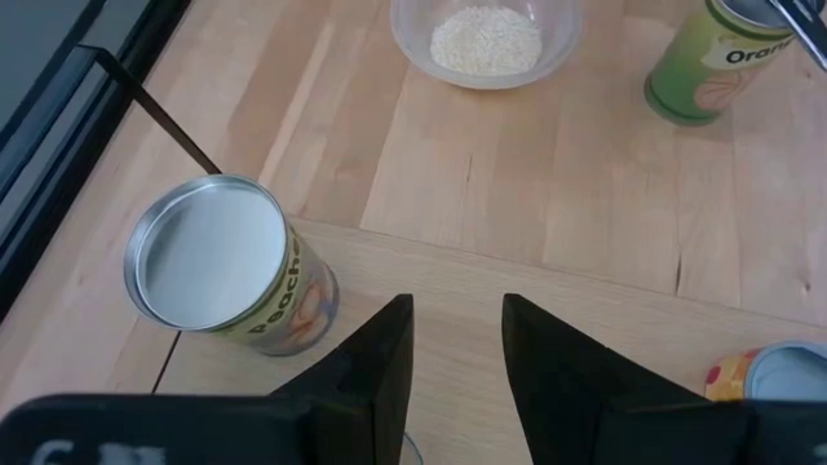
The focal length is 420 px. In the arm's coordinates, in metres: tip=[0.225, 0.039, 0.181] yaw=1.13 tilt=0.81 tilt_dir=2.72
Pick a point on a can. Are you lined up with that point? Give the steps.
Can: pixel (228, 278)
Going straight down, the gripper lands at: (439, 383)
Offset right in the picture ≈ -0.088 m
Offset up in the picture ≈ 0.029 m
Picture right, in the arm's axes = (cos(yaw), sin(yaw)) = (cos(1.13), sin(1.13)) = (0.427, 0.904)
Picture up, in the arm's axes = (-sin(yaw), cos(yaw)) = (-0.904, 0.427)
Move = offset right * picture right + offset up * picture up = -0.088 * (0.427, 0.904) + 0.029 * (-0.904, 0.427) = (-0.064, -0.067) m
Target = tip + move = (0.225, 0.039) + (-0.064, -0.067) = (0.161, -0.028) m
Distance to move = sqrt((-0.064)^2 + (-0.067)^2) = 0.093 m
Lined up (within 0.02 m)? 0.093 >= 0.02, so no
